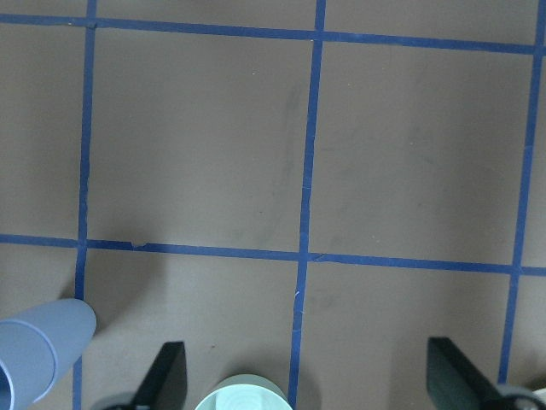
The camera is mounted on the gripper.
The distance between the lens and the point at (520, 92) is 17in.
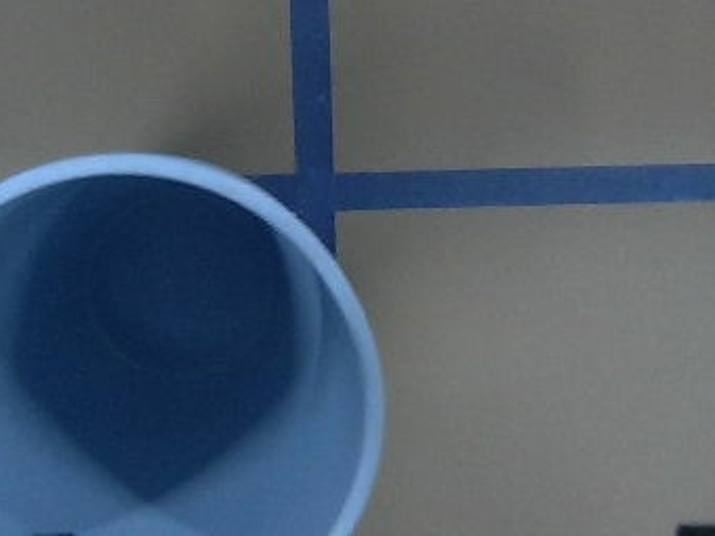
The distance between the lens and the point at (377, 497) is 10in.
